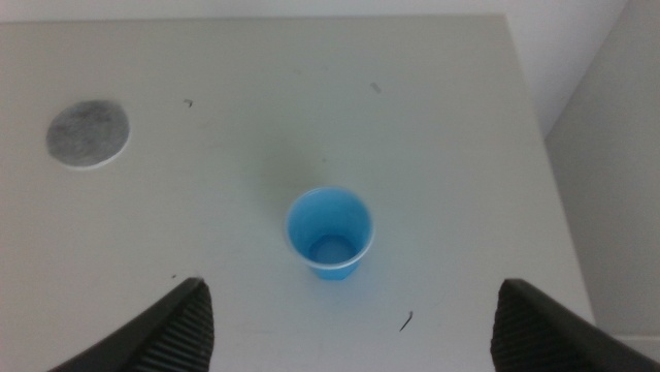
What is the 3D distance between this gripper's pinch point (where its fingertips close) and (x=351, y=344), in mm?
289

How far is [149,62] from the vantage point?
0.557 metres

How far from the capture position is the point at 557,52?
2.108ft

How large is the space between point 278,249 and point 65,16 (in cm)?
42.7

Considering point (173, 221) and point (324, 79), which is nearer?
point (173, 221)

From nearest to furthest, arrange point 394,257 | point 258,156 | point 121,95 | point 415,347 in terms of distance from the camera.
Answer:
point 415,347, point 394,257, point 258,156, point 121,95

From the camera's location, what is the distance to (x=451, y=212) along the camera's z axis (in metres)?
0.446

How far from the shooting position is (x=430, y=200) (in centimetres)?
45.2

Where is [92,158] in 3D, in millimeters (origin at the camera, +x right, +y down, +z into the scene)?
(-240, -31, 487)

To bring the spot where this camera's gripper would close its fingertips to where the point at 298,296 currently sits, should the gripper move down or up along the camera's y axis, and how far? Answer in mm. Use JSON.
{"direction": "down", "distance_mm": 63}

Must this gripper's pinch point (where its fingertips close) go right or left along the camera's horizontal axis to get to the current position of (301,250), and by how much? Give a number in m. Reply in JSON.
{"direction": "left", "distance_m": 0.026}

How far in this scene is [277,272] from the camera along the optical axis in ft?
1.389

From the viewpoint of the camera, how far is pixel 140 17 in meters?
0.593

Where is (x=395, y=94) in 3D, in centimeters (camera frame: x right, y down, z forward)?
(8.1, -10.4, 51.9)

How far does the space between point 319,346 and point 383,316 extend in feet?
0.196

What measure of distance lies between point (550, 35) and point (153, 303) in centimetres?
57.7

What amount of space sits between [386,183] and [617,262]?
1.154ft

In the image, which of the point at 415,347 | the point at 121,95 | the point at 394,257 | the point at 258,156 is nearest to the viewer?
the point at 415,347

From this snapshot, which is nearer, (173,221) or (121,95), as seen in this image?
(173,221)

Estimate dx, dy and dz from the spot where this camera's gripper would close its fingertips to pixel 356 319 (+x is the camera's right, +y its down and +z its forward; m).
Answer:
(0.021, 0.080, 0.281)

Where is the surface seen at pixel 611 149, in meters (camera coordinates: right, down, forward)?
(0.373, -0.051, 0.607)

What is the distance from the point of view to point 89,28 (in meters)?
0.591

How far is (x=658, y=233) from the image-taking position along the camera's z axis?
51.6 centimetres

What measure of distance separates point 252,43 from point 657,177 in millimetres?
486

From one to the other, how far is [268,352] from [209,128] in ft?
0.802

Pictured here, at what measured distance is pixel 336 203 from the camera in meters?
0.388

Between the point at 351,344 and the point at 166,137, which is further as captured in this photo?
the point at 166,137
